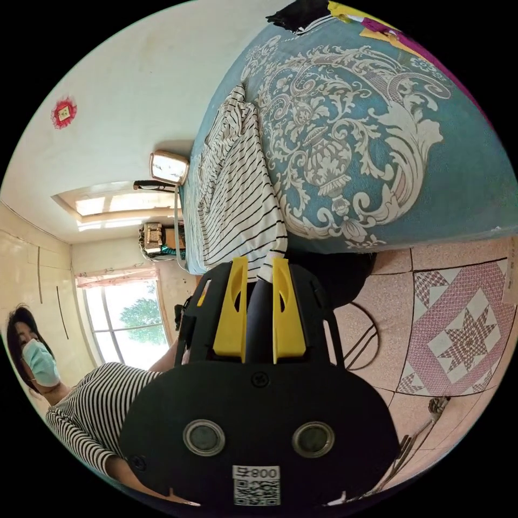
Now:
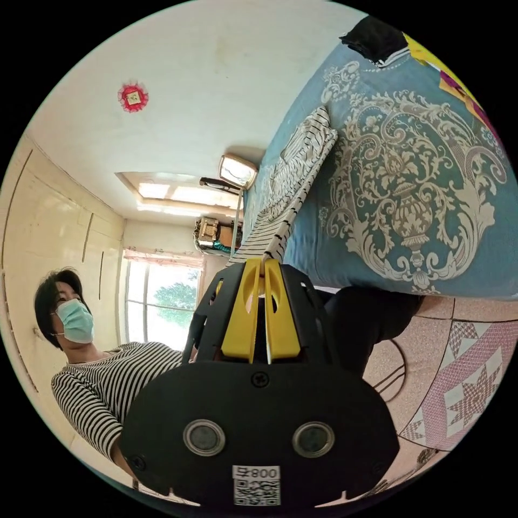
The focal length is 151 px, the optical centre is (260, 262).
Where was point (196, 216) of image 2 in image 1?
[137, 223]
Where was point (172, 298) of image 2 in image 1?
[139, 317]
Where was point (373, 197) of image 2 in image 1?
[283, 155]
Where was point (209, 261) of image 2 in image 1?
[162, 268]
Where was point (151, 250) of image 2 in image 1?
[102, 271]
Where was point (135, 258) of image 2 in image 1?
[89, 285]
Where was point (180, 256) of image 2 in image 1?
[131, 270]
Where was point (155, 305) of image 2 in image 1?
[123, 329]
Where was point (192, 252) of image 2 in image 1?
[142, 263]
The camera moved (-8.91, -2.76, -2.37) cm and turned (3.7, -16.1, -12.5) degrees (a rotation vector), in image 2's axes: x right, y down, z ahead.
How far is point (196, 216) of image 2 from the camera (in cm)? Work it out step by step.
In image 1: (137, 223)
Lens distortion: too large to triangulate
Estimated depth ≈ 305.0 cm
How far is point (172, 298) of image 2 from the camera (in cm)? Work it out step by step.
In image 1: (139, 317)
Lens distortion: too large to triangulate
Estimated depth ≈ 377.2 cm
